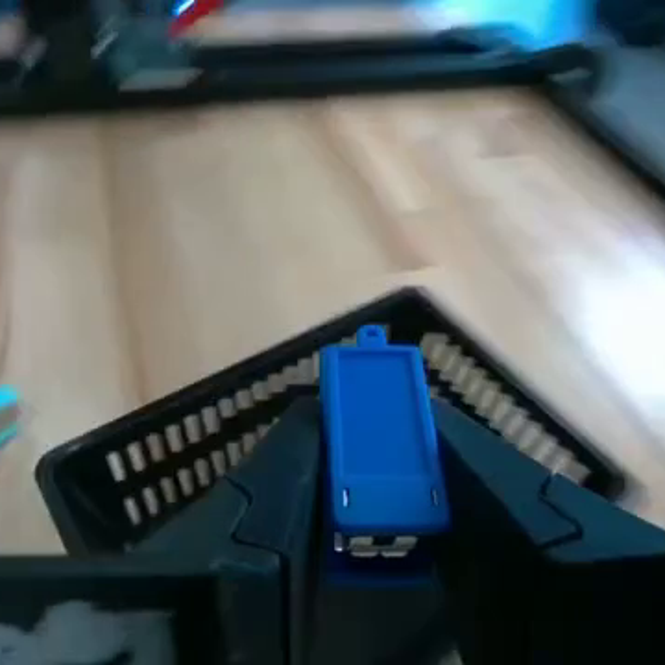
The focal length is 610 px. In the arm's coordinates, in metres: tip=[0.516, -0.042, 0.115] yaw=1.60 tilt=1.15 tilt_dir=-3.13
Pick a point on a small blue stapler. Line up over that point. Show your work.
Small blue stapler: pixel (379, 449)
Spot straight below the gripper: (383, 434)
Gap right in the image ≈ -0.003 m
Gap up in the image ≈ -0.013 m
Image right, in the arm's axes = (cos(yaw), sin(yaw)) = (cos(1.60), sin(1.60)) = (-0.029, 1.000)
Image up, in the arm's axes = (-sin(yaw), cos(yaw)) = (-1.000, -0.029)
Move = gap right × image right + gap up × image up = -0.003 × (-0.029, 1.000) + (-0.013) × (-1.000, -0.029) = (0.013, -0.003) m
Goal = tip + move = (0.516, -0.042) + (0.013, -0.003) = (0.529, -0.045) m
Distance to move = √(0.013² + (-0.003)²) = 0.013 m
Lined up to begin with (within 0.02 m)? 0.013 < 0.02, so yes
